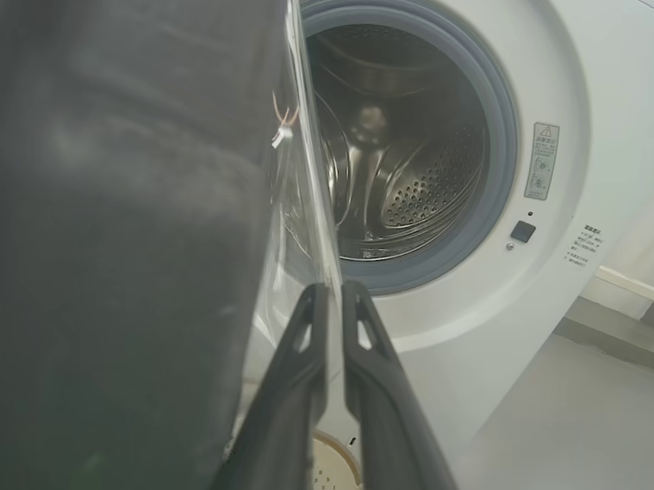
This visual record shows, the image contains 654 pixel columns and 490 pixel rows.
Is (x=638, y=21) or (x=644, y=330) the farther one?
(x=644, y=330)

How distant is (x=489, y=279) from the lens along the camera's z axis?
0.498 metres

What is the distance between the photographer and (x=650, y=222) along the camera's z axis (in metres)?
1.337

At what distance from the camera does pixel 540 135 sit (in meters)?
0.429

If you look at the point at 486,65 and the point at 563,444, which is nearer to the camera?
the point at 486,65

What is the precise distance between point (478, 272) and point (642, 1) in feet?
1.003

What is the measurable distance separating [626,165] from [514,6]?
19.4 centimetres

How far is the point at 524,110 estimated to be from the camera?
421 millimetres

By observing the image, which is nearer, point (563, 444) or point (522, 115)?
point (522, 115)

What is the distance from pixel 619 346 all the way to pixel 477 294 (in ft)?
3.932

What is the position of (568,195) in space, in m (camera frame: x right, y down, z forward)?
(0.259, -0.053, 0.443)

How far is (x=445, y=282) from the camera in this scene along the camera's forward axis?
50.9 cm

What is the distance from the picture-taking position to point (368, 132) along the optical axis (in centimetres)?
74.5

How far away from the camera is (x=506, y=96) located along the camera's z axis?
0.416 metres

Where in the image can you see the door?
[52, 220]

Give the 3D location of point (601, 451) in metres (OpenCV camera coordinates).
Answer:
(0.612, 0.464, 0.905)

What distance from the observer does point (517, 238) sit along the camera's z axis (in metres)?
0.476

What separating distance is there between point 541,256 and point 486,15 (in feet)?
0.853
